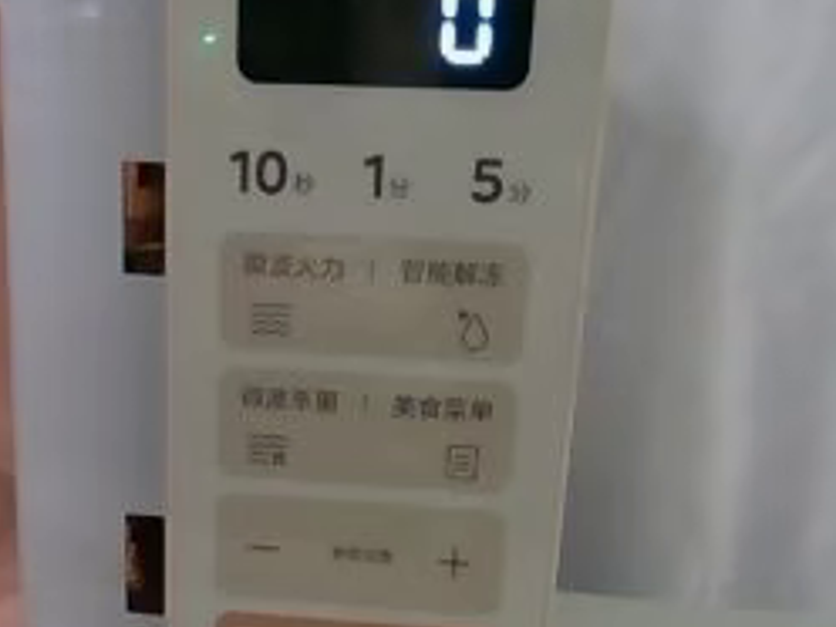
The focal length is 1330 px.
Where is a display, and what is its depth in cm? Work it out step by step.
Position in the image: (332, 15)
Edges: (237, 14), (530, 18)
Size in pixels = √((530 − 237)² + (18 − 14)²) = 293 px
Real size ≈ 5.2 cm
Depth = focal length × real size / size in pixels = 1330 × 5.2 / 293 = 23.6 cm
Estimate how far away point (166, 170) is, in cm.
25.0
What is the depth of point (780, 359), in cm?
58.6
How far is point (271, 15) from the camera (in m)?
0.238
